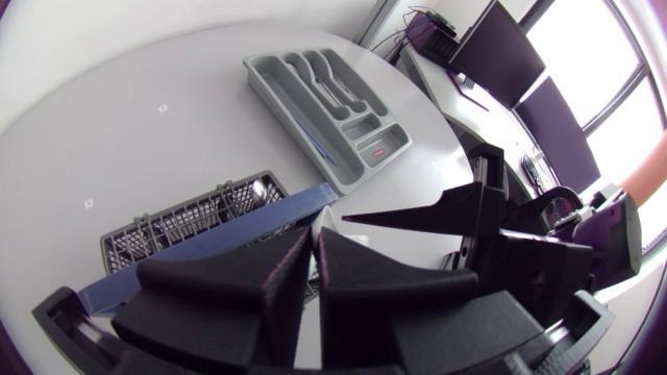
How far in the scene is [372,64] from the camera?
79.3cm

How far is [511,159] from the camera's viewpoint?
0.997 m

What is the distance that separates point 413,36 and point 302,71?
0.956m

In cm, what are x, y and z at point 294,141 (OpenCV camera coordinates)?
(-5.8, -5.7, 46.3)

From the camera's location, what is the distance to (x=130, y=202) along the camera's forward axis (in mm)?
275

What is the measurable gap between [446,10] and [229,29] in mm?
1840

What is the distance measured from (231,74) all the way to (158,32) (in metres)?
0.288

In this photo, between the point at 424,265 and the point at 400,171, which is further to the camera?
the point at 400,171

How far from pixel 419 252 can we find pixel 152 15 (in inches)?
33.90

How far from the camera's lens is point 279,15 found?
735 mm

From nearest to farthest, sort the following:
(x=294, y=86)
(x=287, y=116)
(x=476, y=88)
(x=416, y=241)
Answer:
(x=287, y=116)
(x=416, y=241)
(x=294, y=86)
(x=476, y=88)

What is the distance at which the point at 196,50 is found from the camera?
1.617 feet

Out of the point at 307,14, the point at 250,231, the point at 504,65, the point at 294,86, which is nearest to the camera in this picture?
the point at 250,231

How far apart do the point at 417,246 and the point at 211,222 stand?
40.2 cm

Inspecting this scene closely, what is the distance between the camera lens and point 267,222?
5.45 inches

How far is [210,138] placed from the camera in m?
0.391

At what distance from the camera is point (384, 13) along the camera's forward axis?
2.379ft

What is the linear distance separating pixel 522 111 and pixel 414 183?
58.04 inches

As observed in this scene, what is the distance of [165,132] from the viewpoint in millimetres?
356

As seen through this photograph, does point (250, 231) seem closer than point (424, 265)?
Yes

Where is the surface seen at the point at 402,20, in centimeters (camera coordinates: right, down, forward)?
(49.0, -93.0, 119.6)

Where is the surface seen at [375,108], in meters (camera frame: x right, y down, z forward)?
(0.136, -0.161, 0.596)
